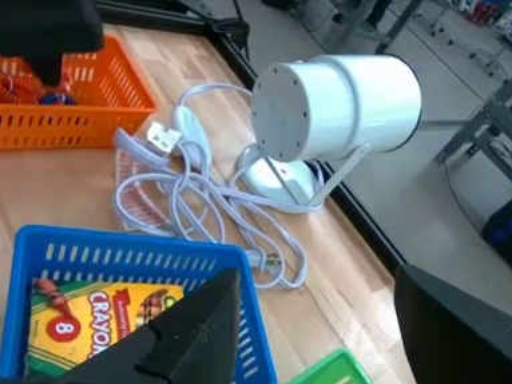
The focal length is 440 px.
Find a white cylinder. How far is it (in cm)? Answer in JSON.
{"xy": [337, 103], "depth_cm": 38.8}
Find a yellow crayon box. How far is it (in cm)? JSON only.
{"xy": [84, 312], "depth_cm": 26.5}
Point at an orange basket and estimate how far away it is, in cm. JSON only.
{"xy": [4, 126], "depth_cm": 32.6}
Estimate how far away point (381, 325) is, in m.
0.446
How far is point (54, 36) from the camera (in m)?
0.249
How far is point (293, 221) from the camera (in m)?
0.481
